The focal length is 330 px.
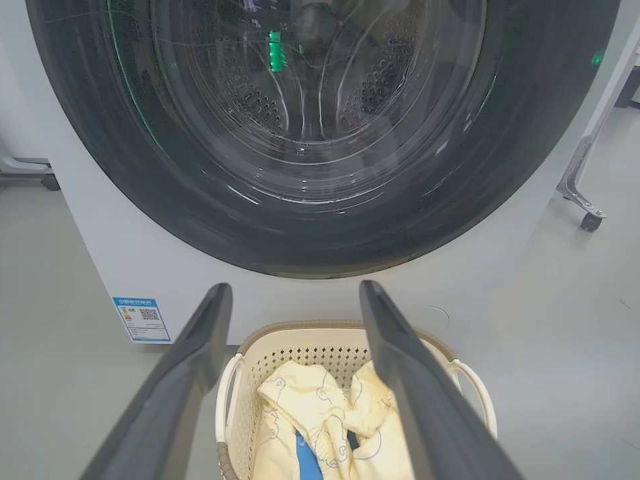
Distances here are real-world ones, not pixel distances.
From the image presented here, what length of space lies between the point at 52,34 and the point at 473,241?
493 millimetres

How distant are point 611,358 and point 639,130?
7.685ft

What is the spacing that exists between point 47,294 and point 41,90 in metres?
0.51

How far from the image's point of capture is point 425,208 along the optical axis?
14.53 inches

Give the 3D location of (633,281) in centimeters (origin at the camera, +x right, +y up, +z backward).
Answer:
(79.2, -10.4, -86.2)

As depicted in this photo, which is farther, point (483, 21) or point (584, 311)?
point (584, 311)

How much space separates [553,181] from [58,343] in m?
0.79

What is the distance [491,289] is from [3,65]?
1.20m

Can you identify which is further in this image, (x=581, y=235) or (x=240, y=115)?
(x=581, y=235)

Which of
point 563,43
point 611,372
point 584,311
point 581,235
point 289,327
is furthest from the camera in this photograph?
point 581,235

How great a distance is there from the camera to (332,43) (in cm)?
35.5

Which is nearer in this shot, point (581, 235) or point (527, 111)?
point (527, 111)

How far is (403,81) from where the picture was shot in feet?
1.22

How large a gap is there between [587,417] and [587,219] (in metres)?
0.73

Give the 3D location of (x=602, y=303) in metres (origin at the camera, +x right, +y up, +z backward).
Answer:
(0.643, -0.146, -0.778)

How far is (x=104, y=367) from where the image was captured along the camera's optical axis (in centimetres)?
50.6

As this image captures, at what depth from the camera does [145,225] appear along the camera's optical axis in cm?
39.6

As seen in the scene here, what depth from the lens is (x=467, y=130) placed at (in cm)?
34.0

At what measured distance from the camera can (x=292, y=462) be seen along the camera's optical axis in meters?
0.38

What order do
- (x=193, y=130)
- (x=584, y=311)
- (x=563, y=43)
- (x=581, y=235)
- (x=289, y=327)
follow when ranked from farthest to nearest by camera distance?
(x=581, y=235) → (x=584, y=311) → (x=289, y=327) → (x=193, y=130) → (x=563, y=43)

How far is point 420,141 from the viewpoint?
14.81 inches

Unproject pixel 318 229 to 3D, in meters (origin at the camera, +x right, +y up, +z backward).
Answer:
(-0.003, 0.012, -0.382)

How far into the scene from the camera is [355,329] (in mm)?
458
